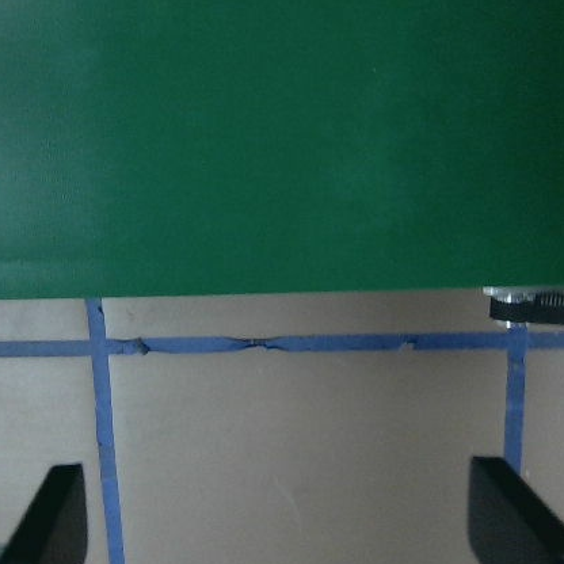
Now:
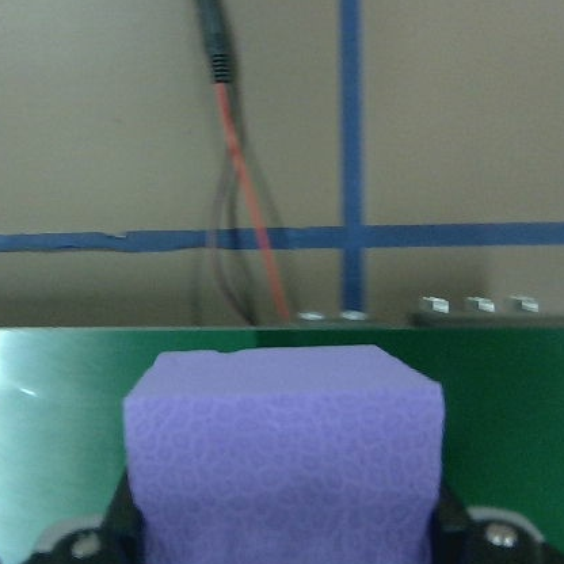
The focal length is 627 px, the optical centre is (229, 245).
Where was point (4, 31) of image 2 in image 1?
out of view
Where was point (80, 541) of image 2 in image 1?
on the gripper
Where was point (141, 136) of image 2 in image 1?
out of view
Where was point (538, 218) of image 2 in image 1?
out of view
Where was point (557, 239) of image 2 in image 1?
out of view
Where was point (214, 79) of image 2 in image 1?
out of view
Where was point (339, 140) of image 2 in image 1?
out of view
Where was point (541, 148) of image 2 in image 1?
out of view
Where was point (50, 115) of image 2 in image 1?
out of view
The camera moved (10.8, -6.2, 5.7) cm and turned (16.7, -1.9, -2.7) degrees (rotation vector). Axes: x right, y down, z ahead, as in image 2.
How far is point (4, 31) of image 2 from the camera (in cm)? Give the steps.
In image 1: out of view, so can't triangulate
Estimated depth ≈ 31.4 cm
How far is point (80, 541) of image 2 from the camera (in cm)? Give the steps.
In image 1: it moves with the camera, so can't triangulate
Estimated depth ≈ 11.2 cm
